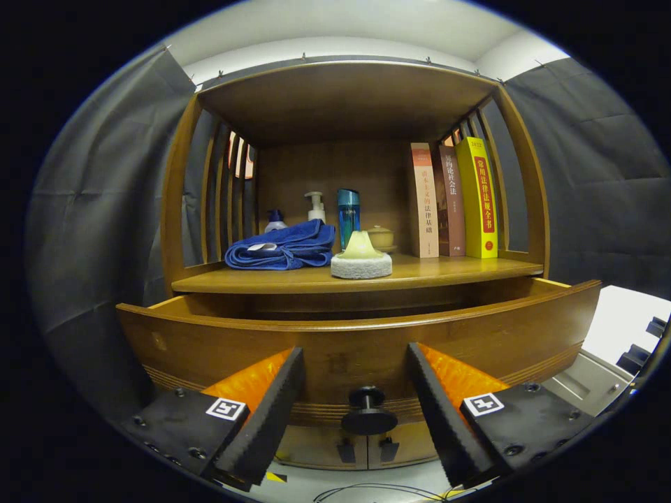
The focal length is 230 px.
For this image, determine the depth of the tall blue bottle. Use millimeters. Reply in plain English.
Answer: That's 550mm.
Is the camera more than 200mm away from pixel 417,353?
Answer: no
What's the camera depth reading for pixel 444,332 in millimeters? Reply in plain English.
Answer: 138mm or so.
